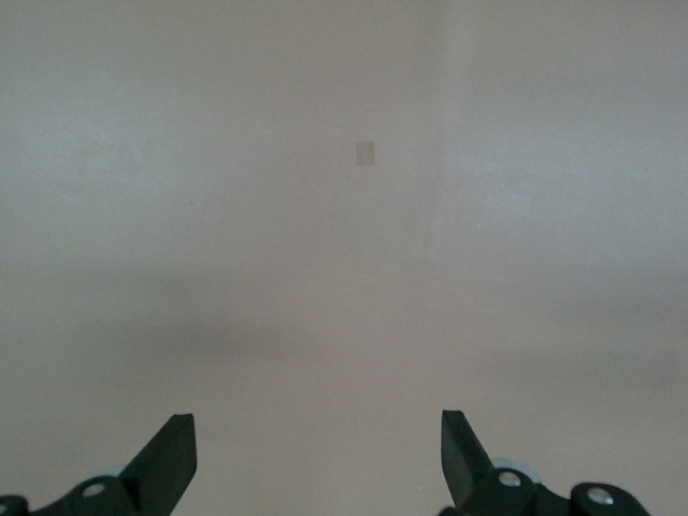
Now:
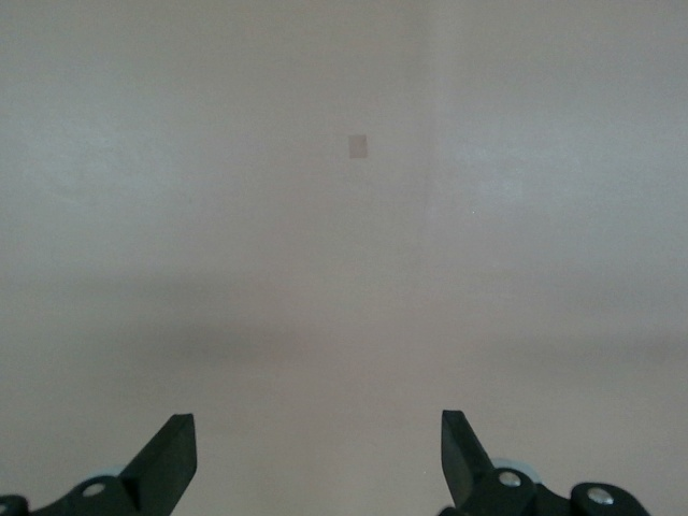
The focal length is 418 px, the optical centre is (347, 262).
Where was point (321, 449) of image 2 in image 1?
[316, 461]
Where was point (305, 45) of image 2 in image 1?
[316, 49]
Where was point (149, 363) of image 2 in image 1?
[143, 367]
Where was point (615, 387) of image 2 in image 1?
[617, 408]
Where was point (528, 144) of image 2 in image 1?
[538, 158]
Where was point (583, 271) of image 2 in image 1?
[588, 289]
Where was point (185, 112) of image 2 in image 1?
[190, 111]
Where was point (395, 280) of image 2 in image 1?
[397, 290]
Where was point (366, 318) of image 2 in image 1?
[366, 329]
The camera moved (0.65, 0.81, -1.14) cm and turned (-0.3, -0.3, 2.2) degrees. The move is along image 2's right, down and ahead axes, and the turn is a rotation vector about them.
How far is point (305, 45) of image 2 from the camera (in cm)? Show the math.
Same point in image 1: (316, 49)
Lens distortion: small
With the camera's turn undone = (316, 49) rotated by (0.3, 0.3, -2.2) degrees = (310, 48)
Parallax in x = 310 - 305 = 5 px, too small to triangulate
Depth by eye ~ 53.8 cm
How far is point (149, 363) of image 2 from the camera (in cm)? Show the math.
Same point in image 1: (143, 367)
Lens distortion: small
With the camera's turn undone = (143, 367) rotated by (0.3, 0.3, -2.2) degrees = (150, 372)
Parallax in y = 372 - 363 = 9 px, too small to triangulate
Depth by eye ~ 58.7 cm
